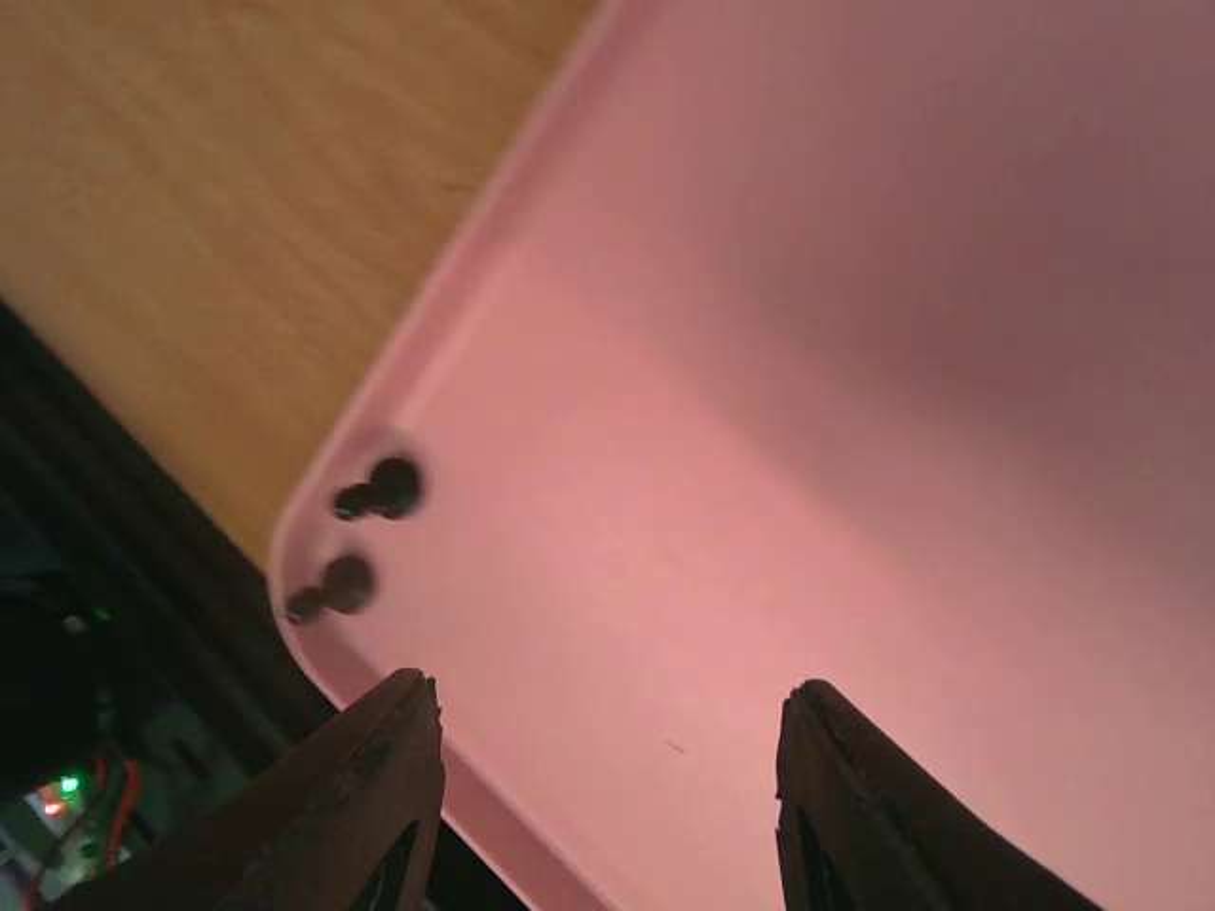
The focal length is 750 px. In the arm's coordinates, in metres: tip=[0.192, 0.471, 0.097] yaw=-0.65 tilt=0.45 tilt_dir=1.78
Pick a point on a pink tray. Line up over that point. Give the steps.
Pink tray: at (803, 361)
Going straight down, the gripper lands at: (735, 559)
Error right in the image ≈ 0.012 m
Error up in the image ≈ 0.043 m
Image right, in the arm's axes = (cos(yaw), sin(yaw)) = (cos(-0.65), sin(-0.65)) = (0.796, -0.605)
Image up, in the arm's axes = (-sin(yaw), cos(yaw)) = (0.605, 0.796)
Move = error right × image right + error up × image up = 0.012 × (0.796, -0.605) + 0.043 × (0.605, 0.796) = (0.036, 0.027) m
New position = tip + move = (0.192, 0.471) + (0.036, 0.027) = (0.228, 0.498) m
Length of the move = √(0.036² + 0.027²) = 0.045 m
Lined up before moving (within 0.02 m)? 0.045 ≥ 0.02, so no
